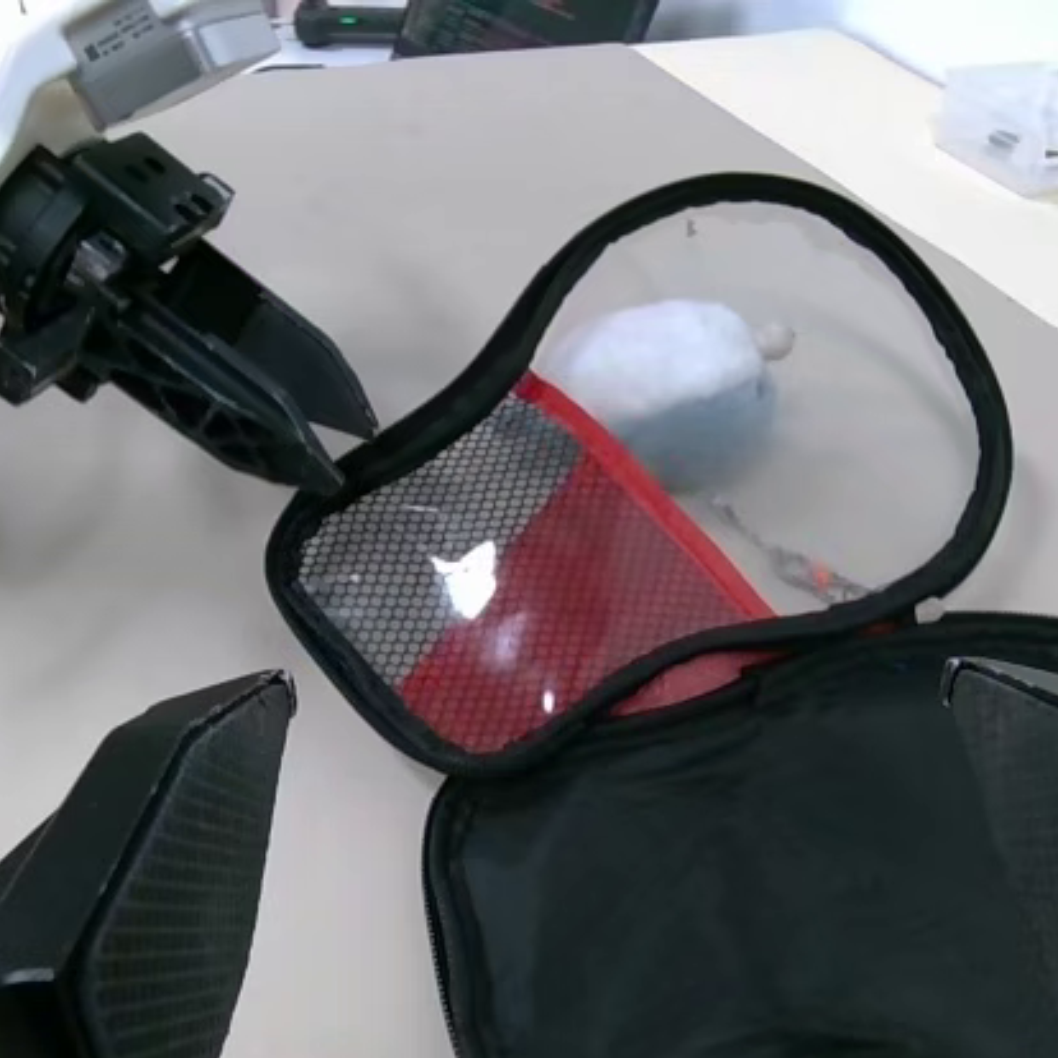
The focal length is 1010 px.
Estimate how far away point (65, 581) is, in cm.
31.4
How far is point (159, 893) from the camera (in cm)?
7.0
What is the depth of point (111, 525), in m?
0.330
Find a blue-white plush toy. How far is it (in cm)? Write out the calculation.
Pixel: (670, 371)
Edges: (619, 311), (766, 442)
Apparent span = √((766 - 619)² + (442 - 311)²) = 197 px
Actual span ≈ 7.2 cm
Distance from the camera = focal length · actual span / apparent span = 1010 · 7.2 / 197 = 36.9 cm
